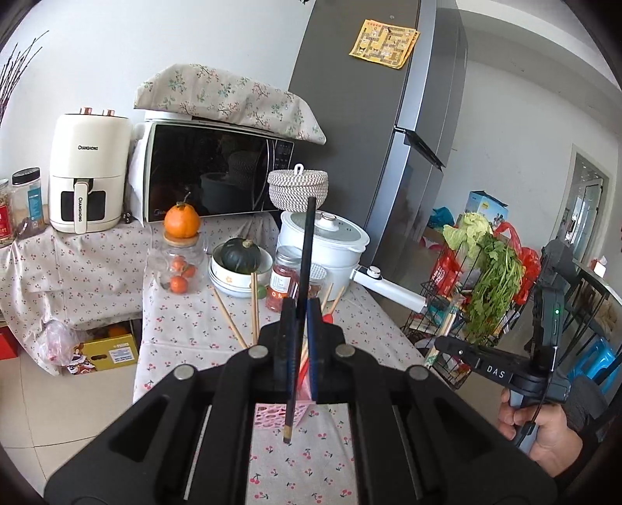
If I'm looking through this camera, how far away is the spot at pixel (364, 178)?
78.5 centimeters.
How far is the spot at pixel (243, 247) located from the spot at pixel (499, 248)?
59.0 centimeters.
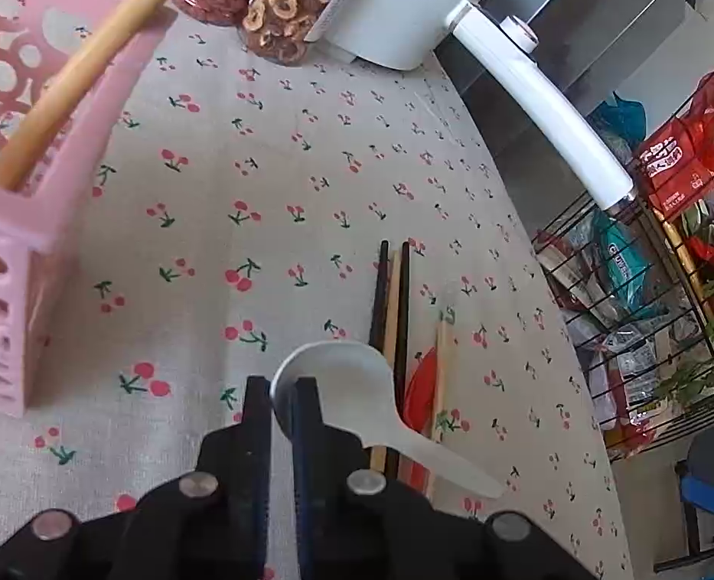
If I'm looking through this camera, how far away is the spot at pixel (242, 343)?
17.6 centimeters.
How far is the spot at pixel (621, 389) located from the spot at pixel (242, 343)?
43.3 centimeters.
